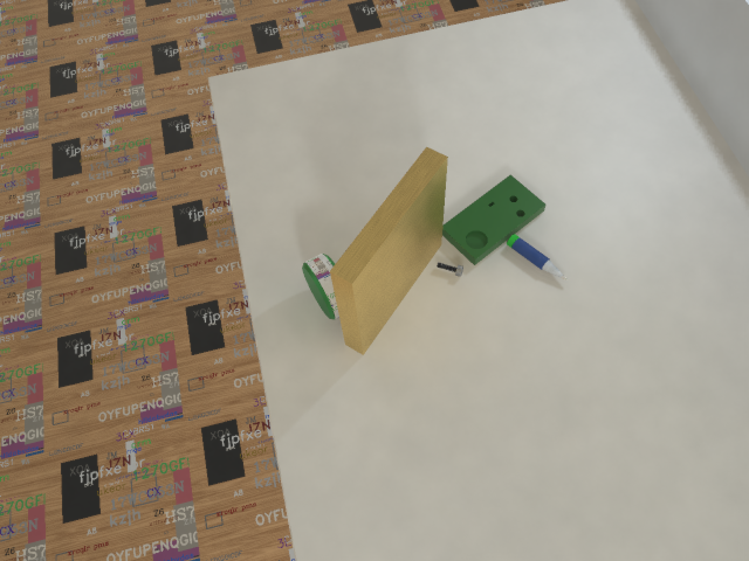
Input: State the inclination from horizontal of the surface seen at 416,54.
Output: ~0°
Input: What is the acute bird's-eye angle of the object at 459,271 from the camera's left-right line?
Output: ~20°
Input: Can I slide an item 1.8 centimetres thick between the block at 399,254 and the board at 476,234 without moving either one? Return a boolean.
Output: false
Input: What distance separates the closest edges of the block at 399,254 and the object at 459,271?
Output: ~1.3 centimetres
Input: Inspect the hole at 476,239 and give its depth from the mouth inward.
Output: ~0.7 centimetres
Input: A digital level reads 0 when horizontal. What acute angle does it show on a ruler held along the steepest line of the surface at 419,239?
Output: ~90°
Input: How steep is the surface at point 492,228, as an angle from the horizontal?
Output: ~0°
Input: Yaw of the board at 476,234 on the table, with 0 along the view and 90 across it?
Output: ~55°
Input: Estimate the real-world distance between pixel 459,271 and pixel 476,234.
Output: ~6.8 centimetres
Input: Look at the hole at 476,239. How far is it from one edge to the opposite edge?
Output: ~3.1 centimetres
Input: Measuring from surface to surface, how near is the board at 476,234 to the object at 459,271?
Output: ~1.6 centimetres
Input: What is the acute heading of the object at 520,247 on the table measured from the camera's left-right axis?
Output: ~44°
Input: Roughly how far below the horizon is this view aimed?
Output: ~61°
